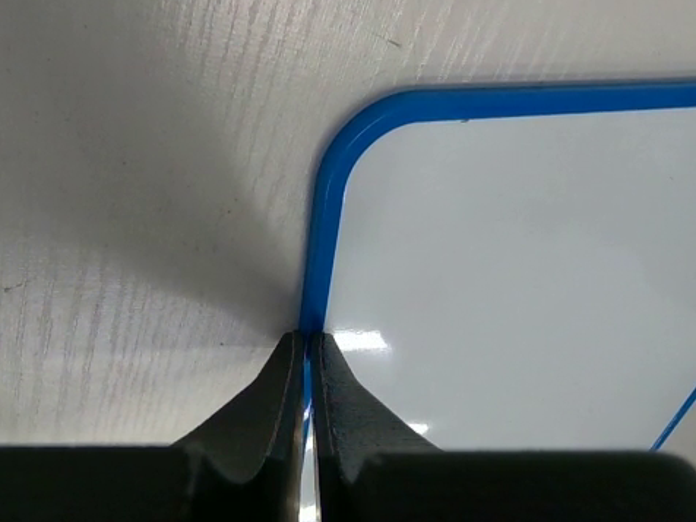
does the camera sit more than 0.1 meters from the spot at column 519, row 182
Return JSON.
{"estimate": true}
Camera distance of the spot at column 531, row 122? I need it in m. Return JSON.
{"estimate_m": 0.137}
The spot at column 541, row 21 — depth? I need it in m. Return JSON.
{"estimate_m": 0.123}
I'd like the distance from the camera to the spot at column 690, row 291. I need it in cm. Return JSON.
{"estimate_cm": 21.3}
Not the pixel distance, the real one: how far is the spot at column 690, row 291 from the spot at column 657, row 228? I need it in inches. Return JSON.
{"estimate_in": 1.9}
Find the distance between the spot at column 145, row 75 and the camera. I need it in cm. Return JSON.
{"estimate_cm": 9.8}
